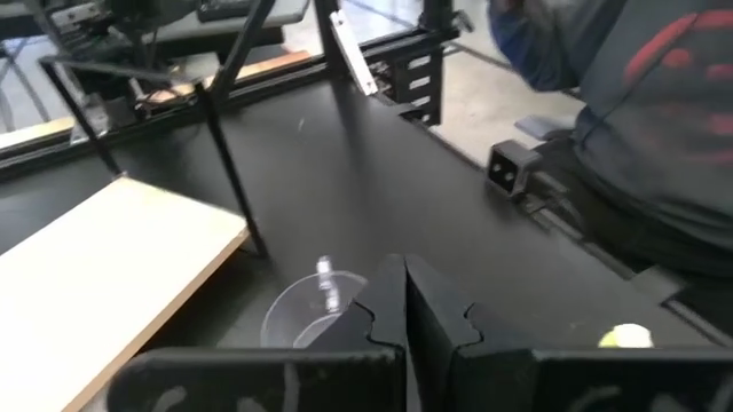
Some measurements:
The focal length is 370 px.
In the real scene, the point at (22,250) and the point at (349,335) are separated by 44.2 cm, point to point.
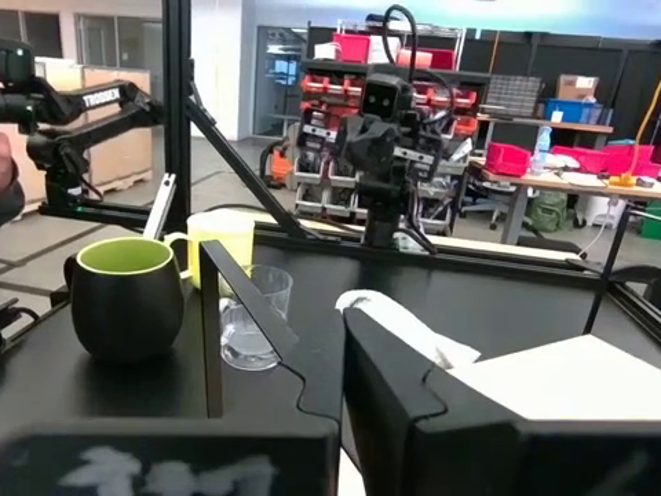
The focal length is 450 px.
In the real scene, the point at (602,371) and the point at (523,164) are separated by 200.7 cm, point to point.
